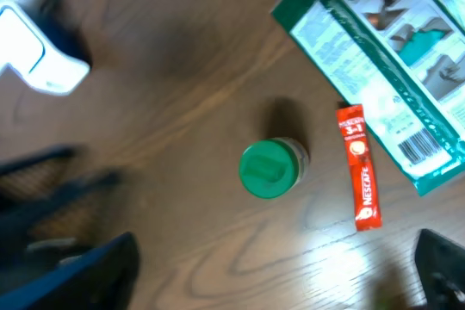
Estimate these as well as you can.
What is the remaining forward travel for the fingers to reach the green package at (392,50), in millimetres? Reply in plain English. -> To be level with the green package at (392,50), the gripper must still advance 252 mm.
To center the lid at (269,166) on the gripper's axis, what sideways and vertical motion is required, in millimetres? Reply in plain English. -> To center the lid at (269,166) on the tool axis, the gripper moves 4 mm to the left and 69 mm down.
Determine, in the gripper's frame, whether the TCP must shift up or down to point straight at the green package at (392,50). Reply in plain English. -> In the gripper's frame, pointing straight at the green package at (392,50) requires the gripper to move up.
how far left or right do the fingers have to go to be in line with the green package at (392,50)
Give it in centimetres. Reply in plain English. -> In the left-right direction, the green package at (392,50) is displaced from the claw by 12.9 cm to the right.
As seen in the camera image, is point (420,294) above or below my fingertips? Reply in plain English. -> In the camera image, point (420,294) is below the fingertips.
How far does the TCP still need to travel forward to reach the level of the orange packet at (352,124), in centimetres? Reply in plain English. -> For the fingertips to be even with the orange packet at (352,124), the arm must advance 25.1 cm.
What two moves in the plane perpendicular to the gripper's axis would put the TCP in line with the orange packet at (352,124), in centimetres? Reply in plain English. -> To center the orange packet at (352,124) on the tool axis, the gripper moves 9.6 cm to the right and 3.7 cm down.
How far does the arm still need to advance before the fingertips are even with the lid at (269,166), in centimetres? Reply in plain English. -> In the pointing direction, the distance still to close between the jaws and the lid at (269,166) is 20.2 cm.
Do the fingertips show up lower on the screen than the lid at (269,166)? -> Yes.
